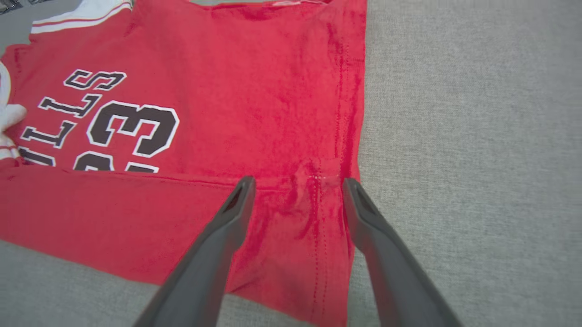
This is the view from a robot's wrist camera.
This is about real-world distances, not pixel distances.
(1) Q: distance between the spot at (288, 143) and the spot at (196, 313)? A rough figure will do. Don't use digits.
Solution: five inches
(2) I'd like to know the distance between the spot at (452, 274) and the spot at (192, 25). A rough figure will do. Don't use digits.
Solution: eleven inches
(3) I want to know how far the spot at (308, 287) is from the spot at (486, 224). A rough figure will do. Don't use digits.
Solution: four inches
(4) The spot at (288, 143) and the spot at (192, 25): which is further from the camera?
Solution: the spot at (192, 25)
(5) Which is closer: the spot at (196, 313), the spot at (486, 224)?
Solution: the spot at (196, 313)
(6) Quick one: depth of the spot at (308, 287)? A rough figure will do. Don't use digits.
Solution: five inches
